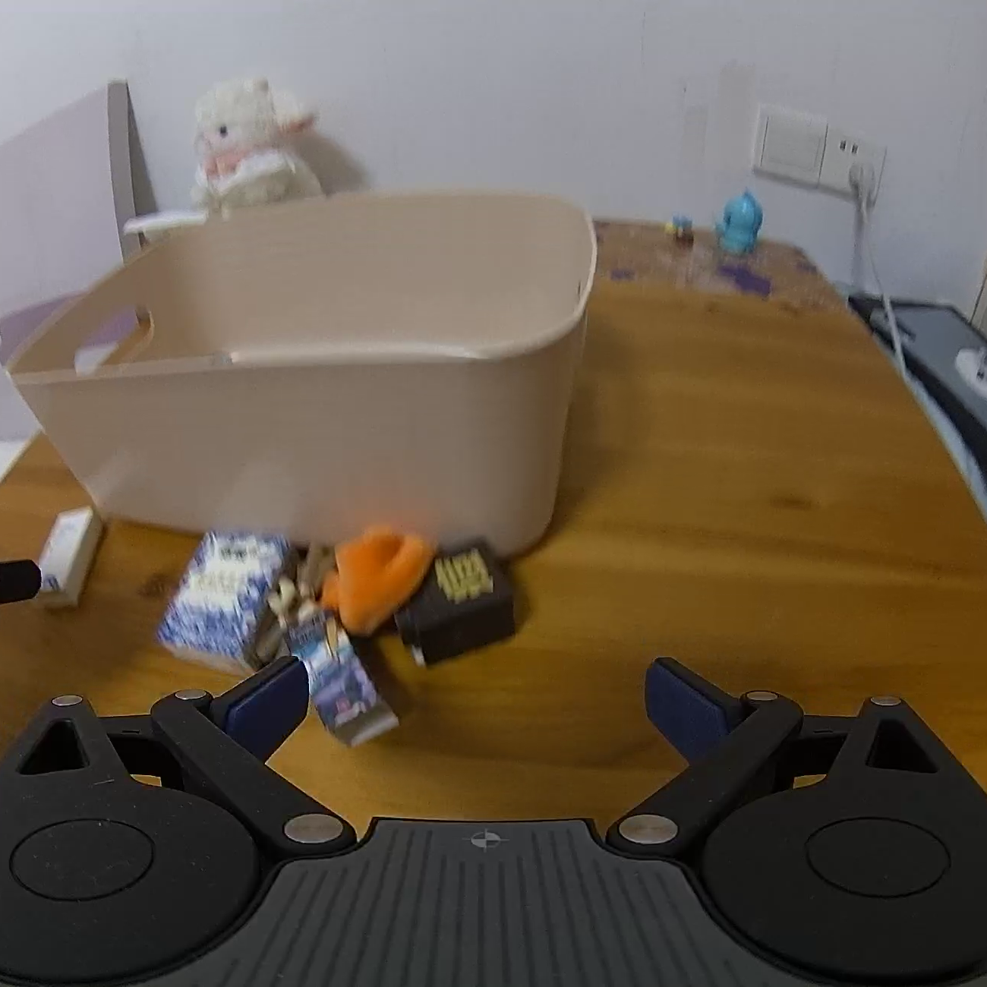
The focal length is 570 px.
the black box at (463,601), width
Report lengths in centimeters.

4.8 cm.

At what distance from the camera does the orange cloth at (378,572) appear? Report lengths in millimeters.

207 mm.

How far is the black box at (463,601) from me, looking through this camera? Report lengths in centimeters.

21.3 cm.

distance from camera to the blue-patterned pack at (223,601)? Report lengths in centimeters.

22.7 cm.

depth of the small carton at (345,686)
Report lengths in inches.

7.8 in.

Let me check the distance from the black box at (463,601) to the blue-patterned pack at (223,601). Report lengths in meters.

0.107 m.

